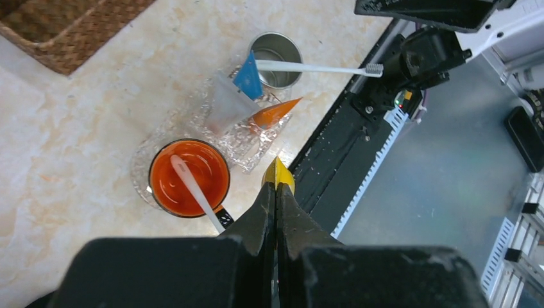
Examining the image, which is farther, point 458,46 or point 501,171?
point 501,171

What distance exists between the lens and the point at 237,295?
34 millimetres

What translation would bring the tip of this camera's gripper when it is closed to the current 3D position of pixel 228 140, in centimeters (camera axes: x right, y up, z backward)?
(-7.2, 4.0, -26.5)

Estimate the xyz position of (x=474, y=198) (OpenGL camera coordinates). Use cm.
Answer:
(42.2, -9.5, -58.5)

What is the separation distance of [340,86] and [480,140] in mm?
368

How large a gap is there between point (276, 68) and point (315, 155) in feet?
0.539

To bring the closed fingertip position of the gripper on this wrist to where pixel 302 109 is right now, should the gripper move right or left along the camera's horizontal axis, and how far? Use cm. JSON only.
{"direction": "right", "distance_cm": 4.4}

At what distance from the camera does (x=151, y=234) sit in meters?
0.368

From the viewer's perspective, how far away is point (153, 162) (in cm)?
29.7

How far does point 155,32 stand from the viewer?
0.395 metres

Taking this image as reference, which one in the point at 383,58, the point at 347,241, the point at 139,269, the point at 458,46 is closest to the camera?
the point at 139,269

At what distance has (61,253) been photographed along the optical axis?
33.1cm

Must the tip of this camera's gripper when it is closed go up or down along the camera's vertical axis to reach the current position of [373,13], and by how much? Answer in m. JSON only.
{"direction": "up", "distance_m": 0.114}

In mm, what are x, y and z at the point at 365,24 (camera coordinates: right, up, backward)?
(174, 253, -538)

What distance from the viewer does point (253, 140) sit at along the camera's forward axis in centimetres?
43.3

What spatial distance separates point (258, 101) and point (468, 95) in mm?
529

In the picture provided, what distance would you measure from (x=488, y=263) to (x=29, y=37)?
0.879 metres

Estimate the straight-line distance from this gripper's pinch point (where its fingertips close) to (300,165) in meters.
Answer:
0.310

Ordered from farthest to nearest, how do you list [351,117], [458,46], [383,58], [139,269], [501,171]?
[501,171] > [383,58] > [351,117] > [458,46] > [139,269]

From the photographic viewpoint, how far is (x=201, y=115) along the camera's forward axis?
0.406 metres

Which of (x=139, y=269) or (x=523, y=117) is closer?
(x=139, y=269)

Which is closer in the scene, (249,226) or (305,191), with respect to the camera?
(249,226)

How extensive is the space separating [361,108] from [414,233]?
0.843 ft

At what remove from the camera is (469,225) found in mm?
573

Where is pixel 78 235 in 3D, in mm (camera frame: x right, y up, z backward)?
(-245, -101, -339)

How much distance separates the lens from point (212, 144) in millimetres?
404

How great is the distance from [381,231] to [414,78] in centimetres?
26.7
